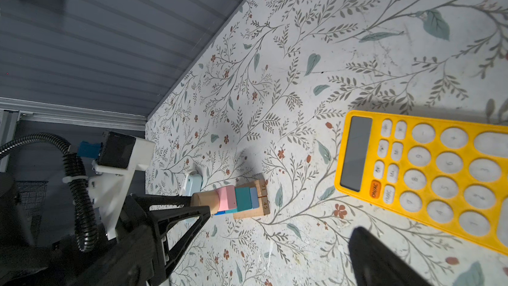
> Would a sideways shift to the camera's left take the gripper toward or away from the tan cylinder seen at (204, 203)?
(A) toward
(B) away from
A
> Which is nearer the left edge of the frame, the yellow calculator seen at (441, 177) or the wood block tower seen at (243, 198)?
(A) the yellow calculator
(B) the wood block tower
B
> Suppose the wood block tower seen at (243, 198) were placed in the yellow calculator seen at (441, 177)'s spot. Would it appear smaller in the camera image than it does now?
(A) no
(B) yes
A
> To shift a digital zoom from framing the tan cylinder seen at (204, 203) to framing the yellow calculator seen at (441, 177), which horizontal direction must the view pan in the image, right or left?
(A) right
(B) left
A
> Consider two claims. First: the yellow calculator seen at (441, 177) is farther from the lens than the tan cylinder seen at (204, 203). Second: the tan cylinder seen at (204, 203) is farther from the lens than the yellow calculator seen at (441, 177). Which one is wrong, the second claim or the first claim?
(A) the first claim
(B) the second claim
A
